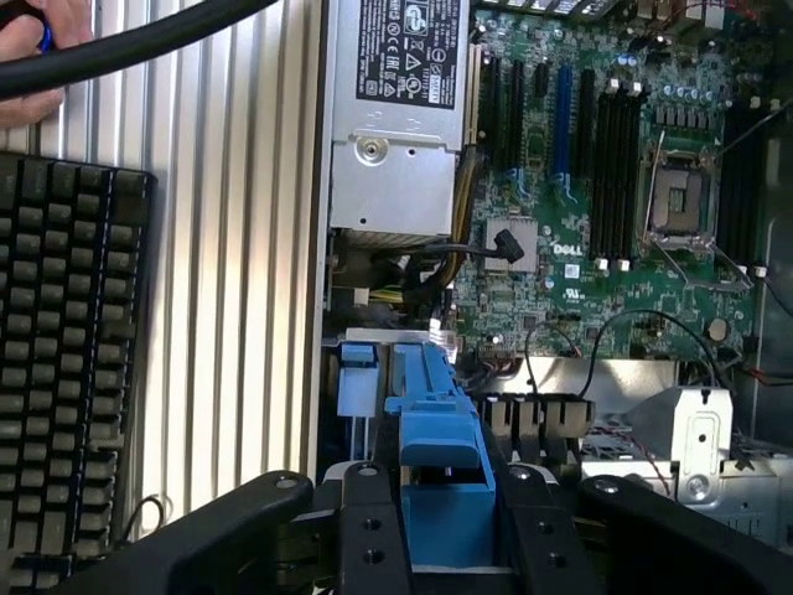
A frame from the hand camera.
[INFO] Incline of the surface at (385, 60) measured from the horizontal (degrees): 2 degrees
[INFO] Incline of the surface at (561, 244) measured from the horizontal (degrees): 1 degree
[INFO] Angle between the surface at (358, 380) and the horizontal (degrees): 3 degrees
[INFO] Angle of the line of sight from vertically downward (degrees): 8 degrees
